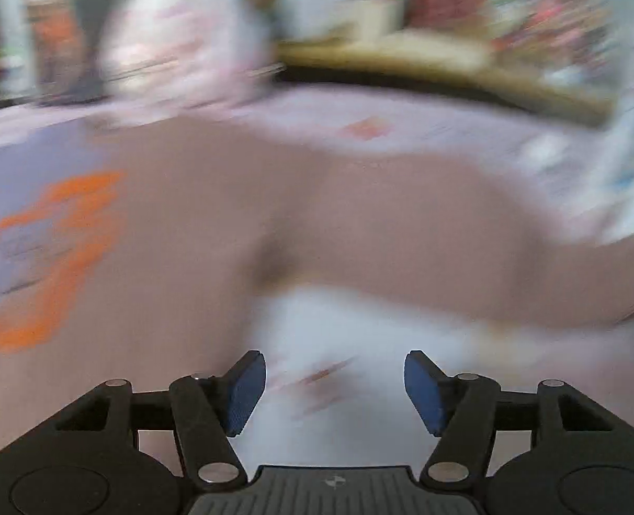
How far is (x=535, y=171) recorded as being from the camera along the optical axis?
334 mm

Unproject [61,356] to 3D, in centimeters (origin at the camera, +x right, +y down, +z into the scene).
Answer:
(-14.4, 5.4, 18.1)

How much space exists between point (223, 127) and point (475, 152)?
0.808 ft

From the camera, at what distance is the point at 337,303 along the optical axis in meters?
0.22

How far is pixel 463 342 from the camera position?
202 millimetres

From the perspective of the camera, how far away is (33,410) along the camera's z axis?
0.511 feet

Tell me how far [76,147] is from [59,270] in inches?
7.15

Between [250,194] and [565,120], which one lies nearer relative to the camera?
[250,194]

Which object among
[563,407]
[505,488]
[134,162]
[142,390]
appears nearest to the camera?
[505,488]

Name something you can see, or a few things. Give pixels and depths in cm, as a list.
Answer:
- sweater (346, 210): 27.6 cm

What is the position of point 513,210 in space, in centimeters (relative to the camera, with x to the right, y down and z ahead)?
(16.0, -3.9, 28.8)

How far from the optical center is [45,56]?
1.333 feet

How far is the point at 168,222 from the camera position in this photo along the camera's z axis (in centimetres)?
26.1

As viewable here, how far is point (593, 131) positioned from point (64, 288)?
62.9 centimetres

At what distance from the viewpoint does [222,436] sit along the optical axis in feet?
0.22

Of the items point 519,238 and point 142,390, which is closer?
point 142,390

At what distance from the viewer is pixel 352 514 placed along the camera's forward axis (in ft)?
0.15

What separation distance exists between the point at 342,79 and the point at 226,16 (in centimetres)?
17.3
